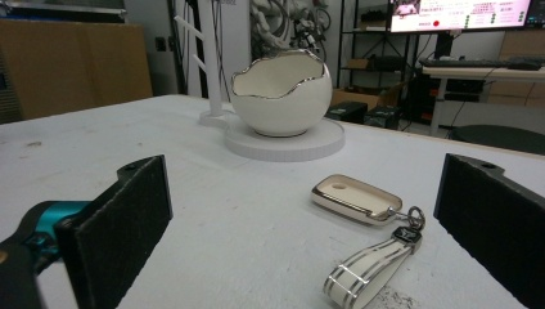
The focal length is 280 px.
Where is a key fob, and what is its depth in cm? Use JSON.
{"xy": [356, 197], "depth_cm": 23.0}
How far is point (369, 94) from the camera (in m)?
2.479
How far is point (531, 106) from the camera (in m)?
1.430
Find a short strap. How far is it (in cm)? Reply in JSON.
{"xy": [369, 271], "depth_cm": 15.0}
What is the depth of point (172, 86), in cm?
216.7
